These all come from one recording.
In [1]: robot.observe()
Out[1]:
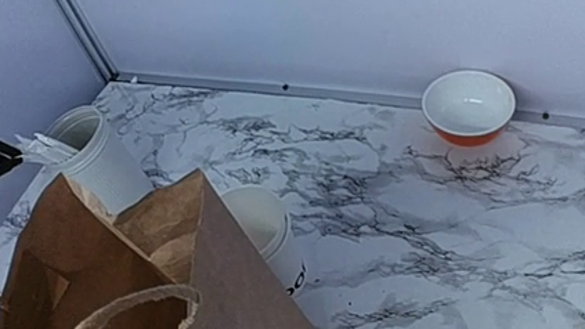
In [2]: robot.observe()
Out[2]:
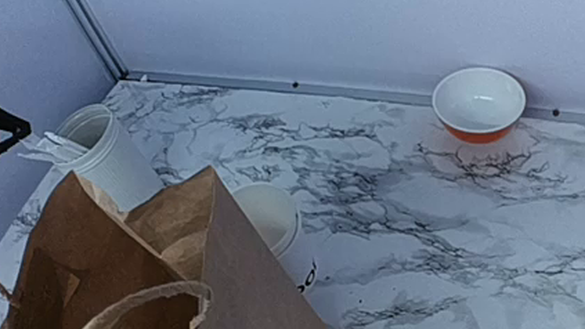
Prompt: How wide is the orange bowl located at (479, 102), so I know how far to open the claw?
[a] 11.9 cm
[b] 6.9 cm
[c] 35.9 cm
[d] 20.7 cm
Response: [a] 11.9 cm

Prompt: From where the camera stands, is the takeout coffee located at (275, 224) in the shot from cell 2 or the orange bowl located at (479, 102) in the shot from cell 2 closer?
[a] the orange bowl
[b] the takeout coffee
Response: [b] the takeout coffee

